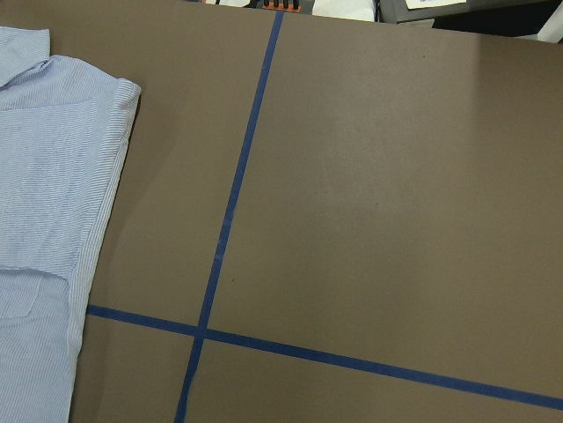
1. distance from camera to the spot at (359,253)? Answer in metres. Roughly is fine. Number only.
0.42
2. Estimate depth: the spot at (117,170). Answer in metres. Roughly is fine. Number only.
0.46
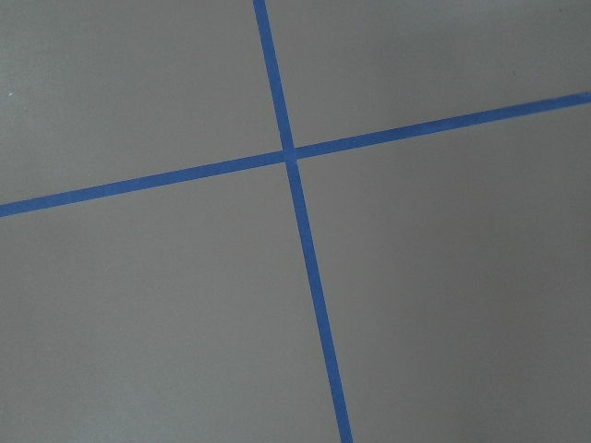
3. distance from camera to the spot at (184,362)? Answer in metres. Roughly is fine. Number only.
0.36
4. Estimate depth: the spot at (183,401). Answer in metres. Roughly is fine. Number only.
0.36
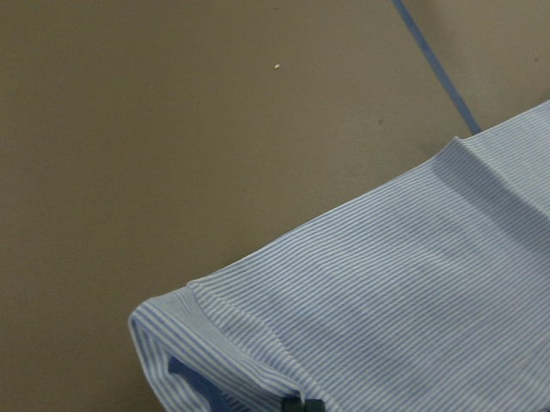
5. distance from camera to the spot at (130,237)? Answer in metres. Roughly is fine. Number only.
0.23
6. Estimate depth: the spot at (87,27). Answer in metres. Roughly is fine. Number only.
0.33
